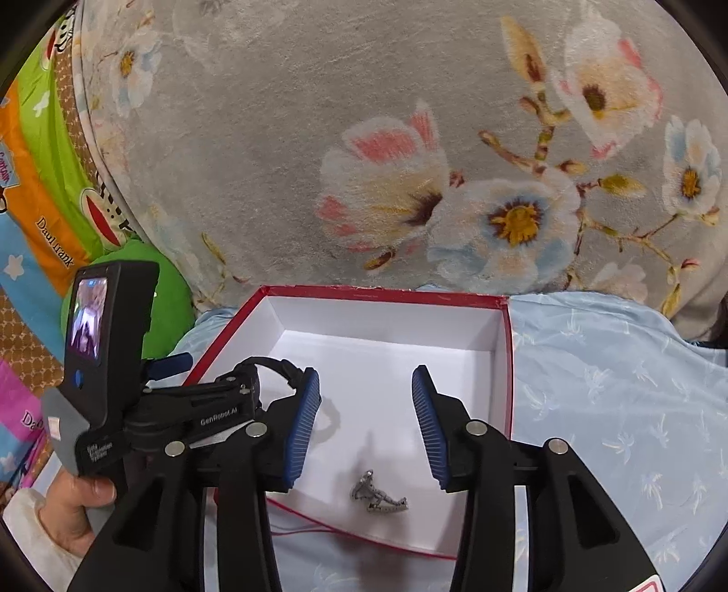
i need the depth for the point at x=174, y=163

approximately 0.327 m

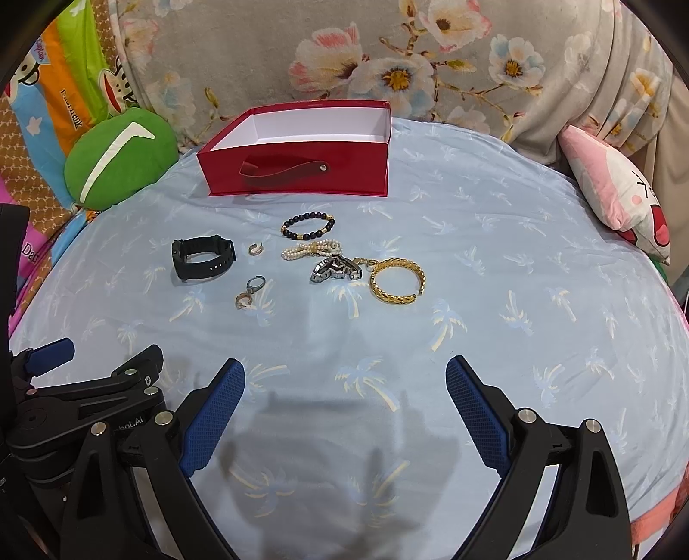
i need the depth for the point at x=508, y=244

approximately 0.324 m

